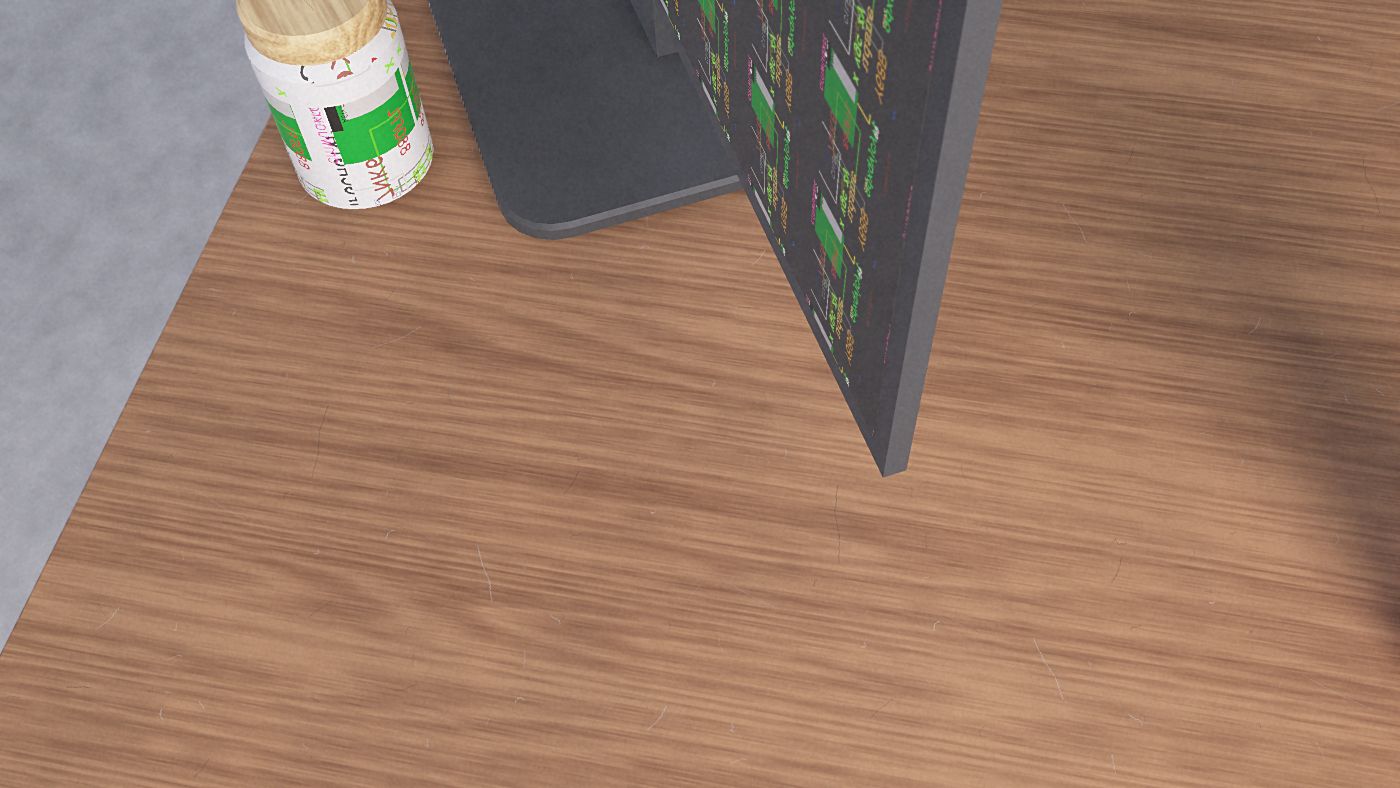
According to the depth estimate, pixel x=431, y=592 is 0.486 meters from the camera.
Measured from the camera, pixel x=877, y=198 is 0.346 meters away.
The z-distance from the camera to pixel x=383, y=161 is 0.561 meters.
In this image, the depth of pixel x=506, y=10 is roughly 0.638 meters.
